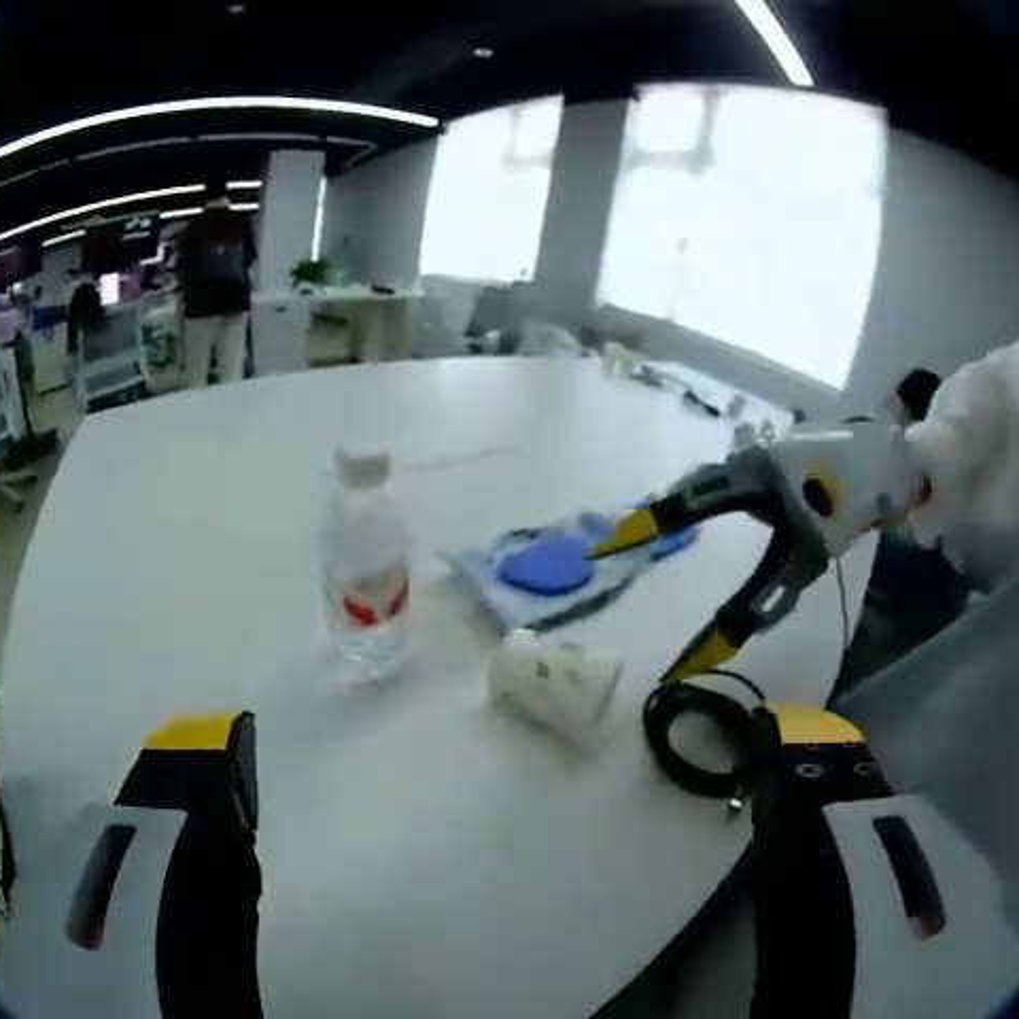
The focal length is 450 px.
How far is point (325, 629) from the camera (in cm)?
35.7
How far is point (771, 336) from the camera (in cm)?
201.1
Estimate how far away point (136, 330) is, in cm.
185.1
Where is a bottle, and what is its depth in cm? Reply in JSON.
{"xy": [364, 525], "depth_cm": 25.6}
